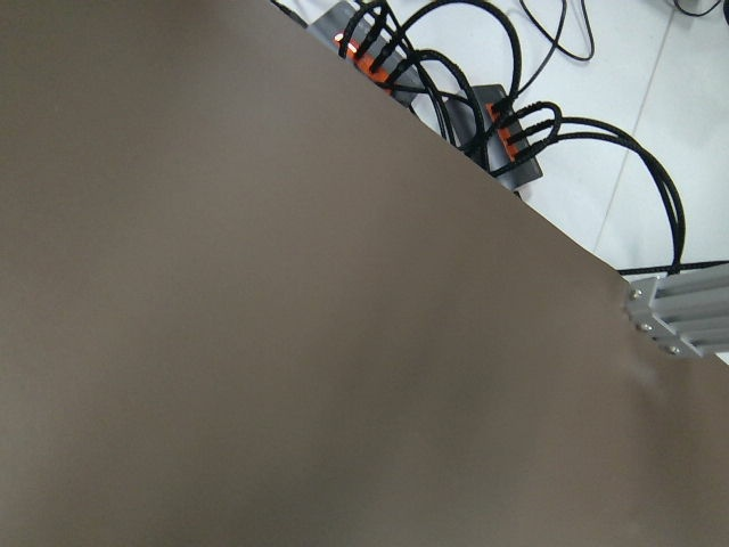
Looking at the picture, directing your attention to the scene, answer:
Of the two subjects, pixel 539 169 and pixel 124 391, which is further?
pixel 539 169

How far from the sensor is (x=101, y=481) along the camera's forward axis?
0.237m

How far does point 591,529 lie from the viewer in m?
0.349

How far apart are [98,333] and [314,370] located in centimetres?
10.9

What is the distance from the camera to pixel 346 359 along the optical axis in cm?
30.0

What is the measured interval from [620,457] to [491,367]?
0.407 ft

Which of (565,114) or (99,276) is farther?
(565,114)

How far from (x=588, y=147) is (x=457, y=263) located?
0.917 feet

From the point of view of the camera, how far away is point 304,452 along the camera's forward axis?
279 mm

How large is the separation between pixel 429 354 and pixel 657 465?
20.6 centimetres

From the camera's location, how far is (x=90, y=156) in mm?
264

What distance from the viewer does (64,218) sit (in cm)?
25.3

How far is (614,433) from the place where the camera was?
37.5cm

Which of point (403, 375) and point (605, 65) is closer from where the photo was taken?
point (403, 375)

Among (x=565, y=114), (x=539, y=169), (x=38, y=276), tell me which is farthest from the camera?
(x=565, y=114)

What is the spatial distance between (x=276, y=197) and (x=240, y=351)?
0.089m

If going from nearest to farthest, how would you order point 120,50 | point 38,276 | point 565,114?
point 38,276, point 120,50, point 565,114

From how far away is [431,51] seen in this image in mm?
380

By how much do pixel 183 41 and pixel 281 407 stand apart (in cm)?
21.0

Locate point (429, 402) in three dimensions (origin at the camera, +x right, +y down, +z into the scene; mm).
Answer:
(39, 75, 317)

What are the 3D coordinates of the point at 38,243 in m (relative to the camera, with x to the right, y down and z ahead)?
(-0.152, -0.015, 0.246)

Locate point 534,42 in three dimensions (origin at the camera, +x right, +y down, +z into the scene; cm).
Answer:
(17.1, -23.6, 53.3)

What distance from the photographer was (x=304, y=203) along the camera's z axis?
1.012ft
